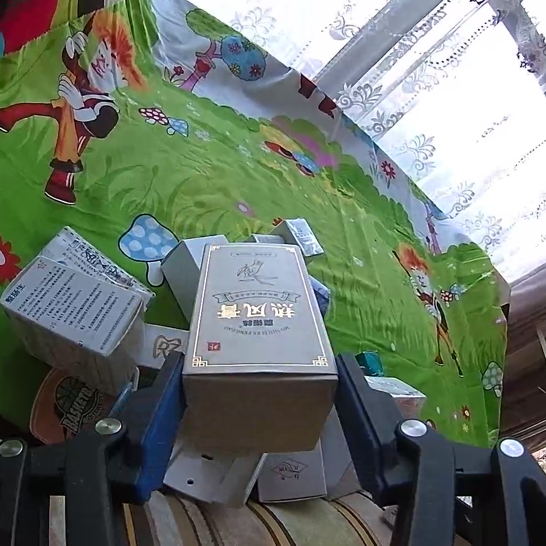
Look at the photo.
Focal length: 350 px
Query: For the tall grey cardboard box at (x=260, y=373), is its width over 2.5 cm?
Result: Yes
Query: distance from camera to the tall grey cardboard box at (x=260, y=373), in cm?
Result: 11 cm or so.
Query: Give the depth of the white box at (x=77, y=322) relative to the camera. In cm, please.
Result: Roughly 14 cm.
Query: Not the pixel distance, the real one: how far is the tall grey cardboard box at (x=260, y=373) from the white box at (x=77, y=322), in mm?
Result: About 88 mm, straight-line.
